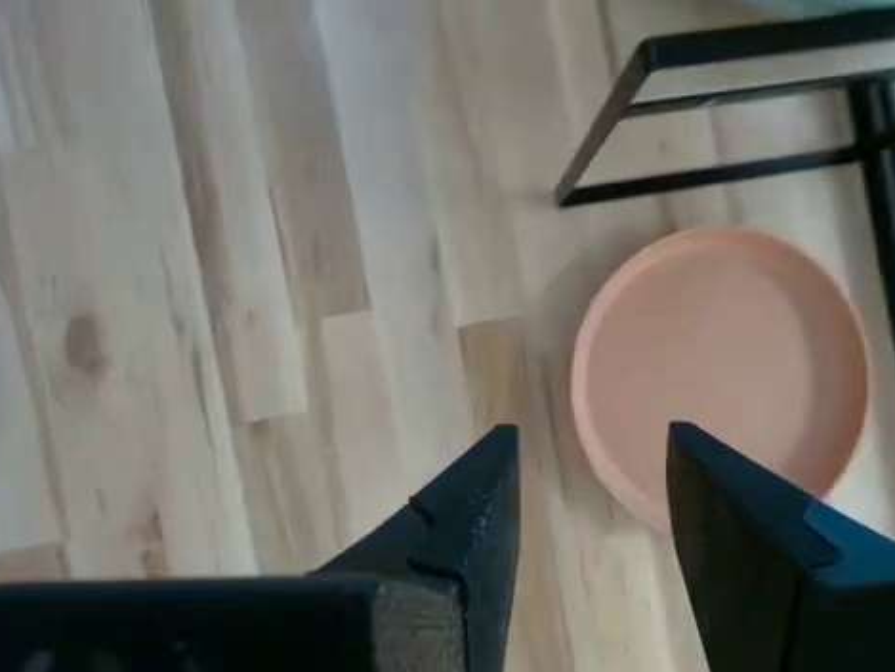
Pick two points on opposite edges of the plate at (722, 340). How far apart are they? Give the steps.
Real size ≈ 18.4 cm
Edges: (573, 403), (862, 339)
Apparent size = √((862 − 573)² + (403 − 339)²) = 296 px
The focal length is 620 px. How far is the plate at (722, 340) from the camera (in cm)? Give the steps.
Distance from the camera = focal length × real size ÷ apparent size = 620 × 18.4 ÷ 296 = 38.5 cm
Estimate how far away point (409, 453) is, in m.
0.35
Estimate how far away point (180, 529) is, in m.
0.34
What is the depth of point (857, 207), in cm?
39.9
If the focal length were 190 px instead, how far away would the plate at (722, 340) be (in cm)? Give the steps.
Distance from the camera = focal length × real size ÷ apparent size = 190 × 18.4 ÷ 296 = 11.8 cm
